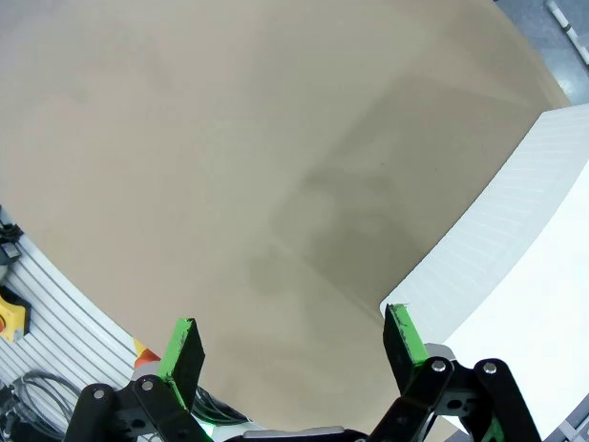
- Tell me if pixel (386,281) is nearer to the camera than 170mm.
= No.
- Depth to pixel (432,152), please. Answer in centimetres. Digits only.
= 33.9
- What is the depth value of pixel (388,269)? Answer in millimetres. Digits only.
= 361
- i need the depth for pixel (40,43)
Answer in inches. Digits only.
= 11.7
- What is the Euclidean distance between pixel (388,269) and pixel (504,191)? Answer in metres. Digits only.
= 0.150
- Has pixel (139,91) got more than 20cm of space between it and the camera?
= Yes.
